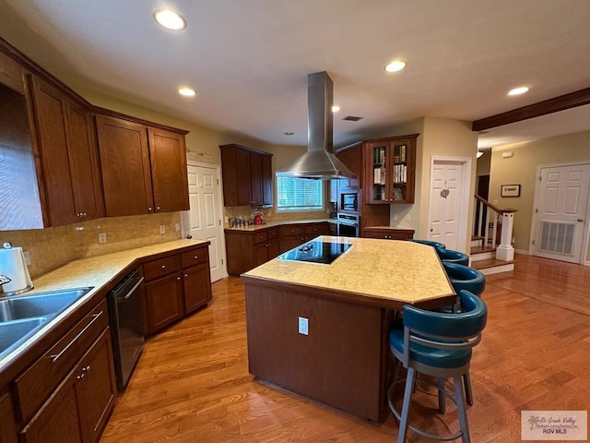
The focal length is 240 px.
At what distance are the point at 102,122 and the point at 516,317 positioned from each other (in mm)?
4931

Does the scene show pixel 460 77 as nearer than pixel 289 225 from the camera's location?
Yes

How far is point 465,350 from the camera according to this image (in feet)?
4.24

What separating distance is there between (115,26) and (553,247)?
7.83 m

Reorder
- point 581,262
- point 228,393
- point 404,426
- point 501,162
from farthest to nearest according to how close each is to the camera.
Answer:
1. point 501,162
2. point 581,262
3. point 228,393
4. point 404,426

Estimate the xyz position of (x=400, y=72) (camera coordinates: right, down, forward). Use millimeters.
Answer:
(1001, -1412, 2322)

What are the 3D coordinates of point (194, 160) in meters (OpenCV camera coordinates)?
(-1.53, -0.94, 3.75)

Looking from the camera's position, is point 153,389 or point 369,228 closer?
point 153,389

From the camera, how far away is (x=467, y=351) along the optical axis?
135 cm

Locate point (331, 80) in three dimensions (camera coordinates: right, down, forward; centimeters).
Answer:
(36, -137, 239)

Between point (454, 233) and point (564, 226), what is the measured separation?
298cm

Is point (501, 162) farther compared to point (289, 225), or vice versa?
point (501, 162)

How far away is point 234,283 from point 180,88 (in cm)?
294

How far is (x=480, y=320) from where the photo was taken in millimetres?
1174

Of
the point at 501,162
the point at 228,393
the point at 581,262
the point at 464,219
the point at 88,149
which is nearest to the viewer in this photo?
the point at 228,393

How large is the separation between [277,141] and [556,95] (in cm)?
418

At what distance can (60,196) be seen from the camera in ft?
5.79

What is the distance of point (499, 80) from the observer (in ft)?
8.28

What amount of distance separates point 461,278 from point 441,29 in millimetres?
1822

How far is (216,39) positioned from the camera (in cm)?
175

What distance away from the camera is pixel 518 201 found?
5.79m

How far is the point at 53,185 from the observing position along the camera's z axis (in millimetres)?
1698

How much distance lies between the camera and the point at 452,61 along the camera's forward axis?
6.98 feet
